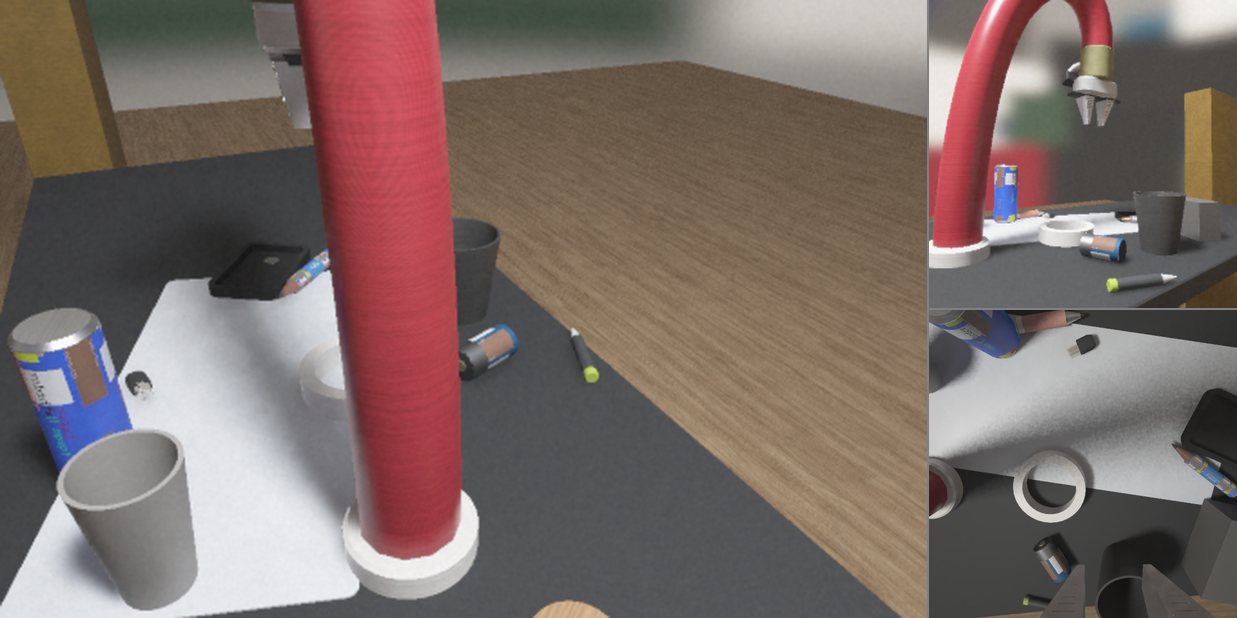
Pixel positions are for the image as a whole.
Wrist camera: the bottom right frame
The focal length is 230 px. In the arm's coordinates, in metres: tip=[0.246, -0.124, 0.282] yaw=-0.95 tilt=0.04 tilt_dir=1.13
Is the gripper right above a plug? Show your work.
Plug: at (1081, 346)
Where the gripper would land: (1099, 471)
Offset right in the picture: about -0.021 m
Offset up in the picture: about 0.166 m
Picture right, in the arm's axes = (cos(yaw), sin(yaw)) = (cos(-0.95), sin(-0.95)) = (0.582, -0.813)
Picture up, in the arm's axes = (-sin(yaw), cos(yaw)) = (0.813, 0.582)
Move = offset right * picture right + offset up * picture up = -0.021 * (0.582, -0.813) + 0.166 * (0.813, 0.582) = (0.123, 0.114) m
New position = tip + move = (0.246, -0.124) + (0.123, 0.114) = (0.369, -0.010) m
Length of the move = sqrt(0.123^2 + 0.114^2) = 0.168 m
Lined up (within 0.02 m)? 0.168 >= 0.02, so no
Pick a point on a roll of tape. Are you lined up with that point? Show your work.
Roll of tape: at (1040, 509)
Where the gripper would land: (1099, 471)
Offset right in the picture: about -0.087 m
Offset up in the picture: about -0.053 m
Picture right, in the arm's axes = (cos(yaw), sin(yaw)) = (cos(-0.95), sin(-0.95)) = (0.582, -0.813)
Picture up, in the arm's axes = (-sin(yaw), cos(yaw)) = (0.813, 0.582)
Move = offset right * picture right + offset up * picture up = -0.087 * (0.582, -0.813) + (-0.053) * (0.813, 0.582) = (-0.094, 0.040) m
New position = tip + move = (0.246, -0.124) + (-0.094, 0.040) = (0.152, -0.084) m
Length of the move = sqrt((-0.094)^2 + 0.040^2) = 0.102 m
Lined up (within 0.02 m)? 0.102 >= 0.02, so no
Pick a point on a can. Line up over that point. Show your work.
Can: at (981, 329)
Where the gripper would land: (1099, 471)
Offset right in the picture: about -0.112 m
Offset up in the picture: about 0.162 m
Picture right, in the arm's axes = (cos(yaw), sin(yaw)) = (cos(-0.95), sin(-0.95)) = (0.582, -0.813)
Picture up, in the arm's axes = (-sin(yaw), cos(yaw)) = (0.813, 0.582)
Move = offset right * picture right + offset up * picture up = -0.112 * (0.582, -0.813) + 0.162 * (0.813, 0.582) = (0.067, 0.185) m
New position = tip + move = (0.246, -0.124) + (0.067, 0.185) = (0.313, 0.061) m
Length of the move = sqrt(0.067^2 + 0.185^2) = 0.197 m
Lined up to begin with (within 0.02 m)? 0.197 >= 0.02, so no
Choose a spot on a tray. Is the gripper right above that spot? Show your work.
Tray: at (1214, 428)
Where the gripper would land: (1099, 471)
Offset right in the picture: about 0.157 m
Offset up in the picture: about 0.060 m
Picture right, in the arm's axes = (cos(yaw), sin(yaw)) = (cos(-0.95), sin(-0.95)) = (0.582, -0.813)
Picture up, in the arm's axes = (-sin(yaw), cos(yaw)) = (0.813, 0.582)
Move = offset right * picture right + offset up * picture up = 0.157 * (0.582, -0.813) + 0.060 * (0.813, 0.582) = (0.140, -0.093) m
New position = tip + move = (0.246, -0.124) + (0.140, -0.093) = (0.386, -0.217) m
Length of the move = sqrt(0.140^2 + (-0.093)^2) = 0.168 m
Lined up (within 0.02 m)? 0.168 >= 0.02, so no
